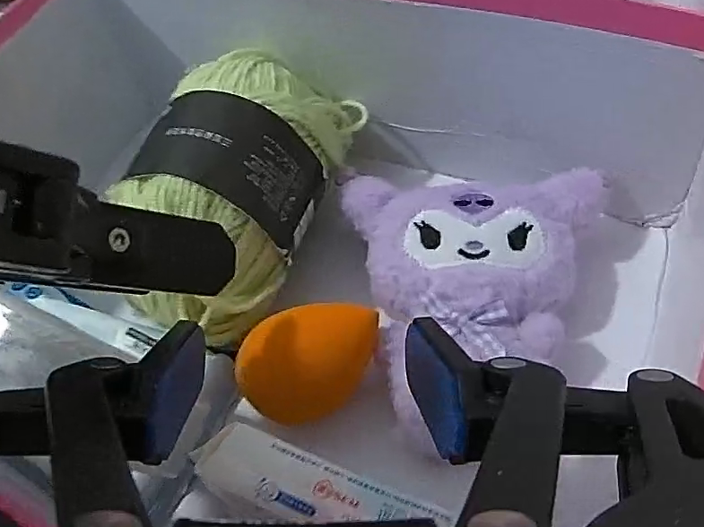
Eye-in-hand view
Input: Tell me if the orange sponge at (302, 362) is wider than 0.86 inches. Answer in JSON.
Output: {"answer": true}
